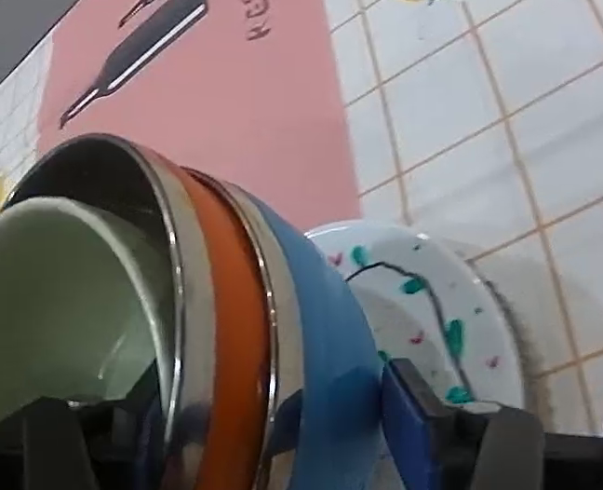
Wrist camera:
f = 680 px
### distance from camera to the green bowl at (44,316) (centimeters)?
17.3 cm

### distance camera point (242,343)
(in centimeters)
11.3 cm

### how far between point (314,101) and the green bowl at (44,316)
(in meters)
0.186 m

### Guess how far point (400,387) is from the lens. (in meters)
0.122 m

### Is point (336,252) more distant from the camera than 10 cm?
yep

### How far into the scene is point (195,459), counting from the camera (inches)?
4.1 in

